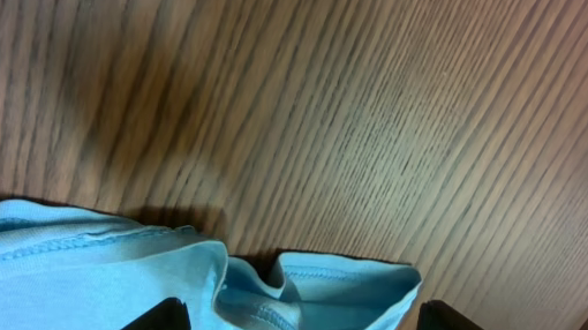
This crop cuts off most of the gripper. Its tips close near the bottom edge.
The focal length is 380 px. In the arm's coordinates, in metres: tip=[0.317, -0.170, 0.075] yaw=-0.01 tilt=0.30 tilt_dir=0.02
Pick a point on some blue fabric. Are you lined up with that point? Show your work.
Blue fabric: pixel (53, 274)
Where the gripper would land: (249, 189)
Error right in the picture ≈ -0.083 m
Error up in the picture ≈ -0.027 m
Picture right, in the arm's axes = (cos(yaw), sin(yaw)) = (cos(-0.01), sin(-0.01)) = (1.000, -0.010)
Picture up, in the arm's axes = (-sin(yaw), cos(yaw)) = (0.010, 1.000)
Move = error right × picture right + error up × picture up = -0.083 × (1.000, -0.010) + (-0.027) × (0.010, 1.000) = (-0.083, -0.026) m
Goal = tip + move = (0.317, -0.170) + (-0.083, -0.026) = (0.234, -0.196) m
Distance to move = √((-0.083)² + (-0.026)²) = 0.087 m
Lined up (within 0.02 m)? 0.087 ≥ 0.02, so no
